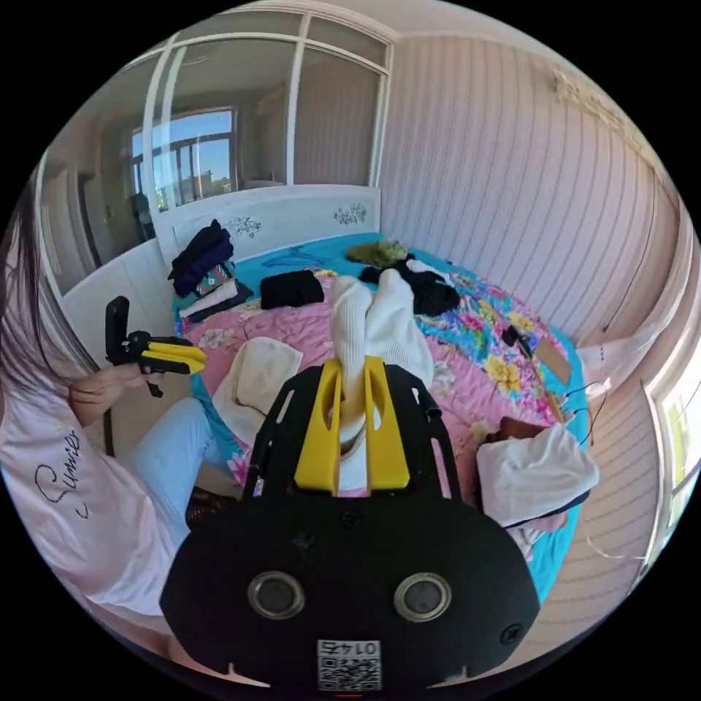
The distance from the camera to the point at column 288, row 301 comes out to 37.8 inches.
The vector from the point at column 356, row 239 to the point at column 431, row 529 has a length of 79.6 inches.
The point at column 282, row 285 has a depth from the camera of 40.2 inches.
